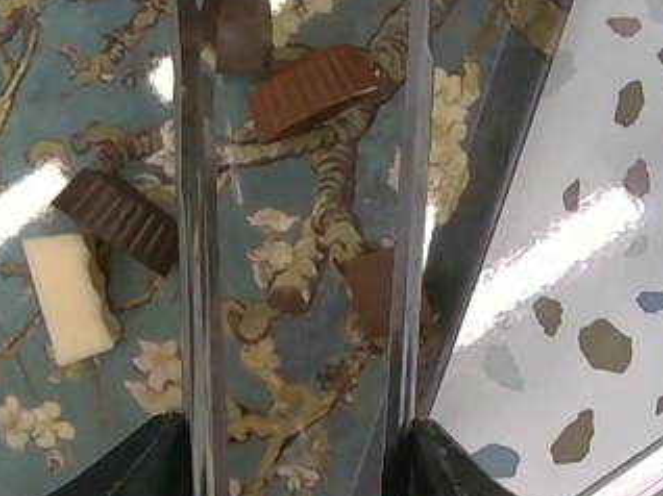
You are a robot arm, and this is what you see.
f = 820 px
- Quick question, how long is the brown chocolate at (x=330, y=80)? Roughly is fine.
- Roughly 0.03 m.
